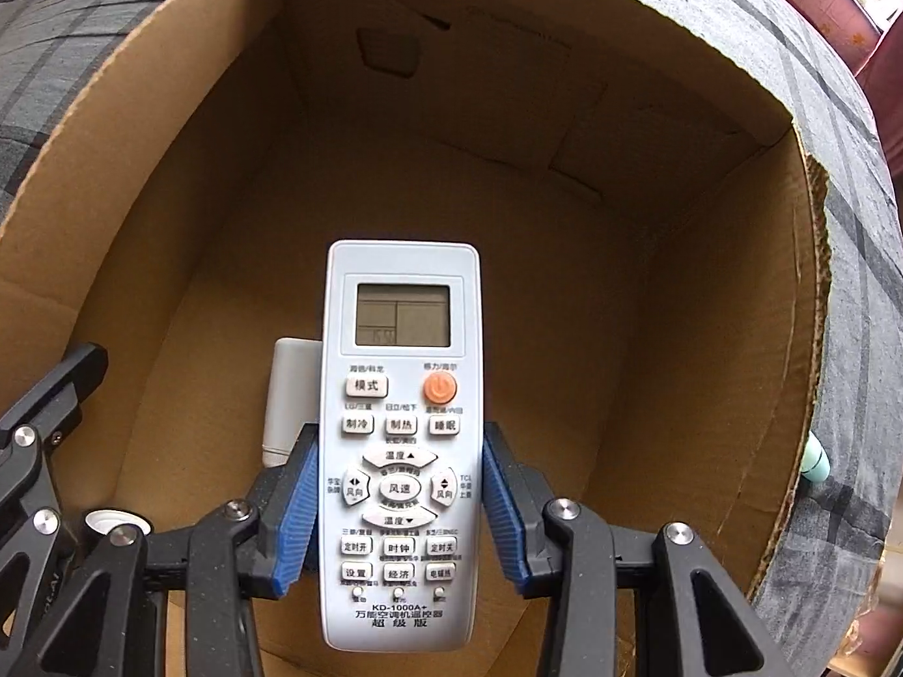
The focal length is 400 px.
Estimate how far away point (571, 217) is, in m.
0.181
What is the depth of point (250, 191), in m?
0.181
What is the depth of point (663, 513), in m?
0.102
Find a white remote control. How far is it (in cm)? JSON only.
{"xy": [400, 420], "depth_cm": 10.8}
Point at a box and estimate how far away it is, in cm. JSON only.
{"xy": [334, 79], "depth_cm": 16.8}
